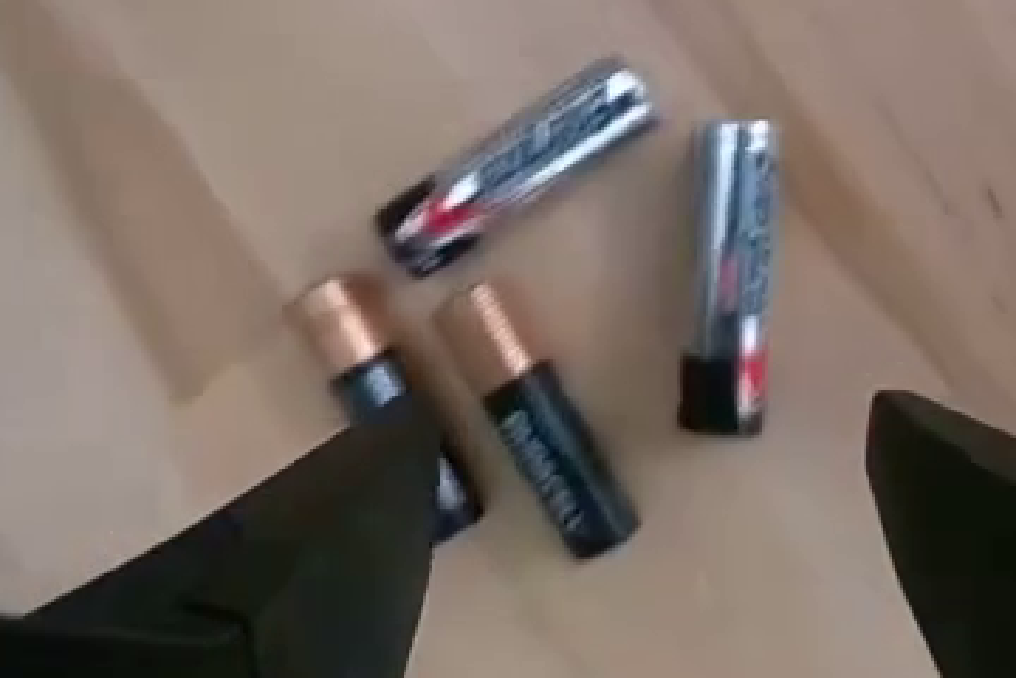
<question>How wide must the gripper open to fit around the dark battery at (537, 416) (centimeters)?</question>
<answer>1.3 cm</answer>
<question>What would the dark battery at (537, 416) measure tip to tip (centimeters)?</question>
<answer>5.0 cm</answer>
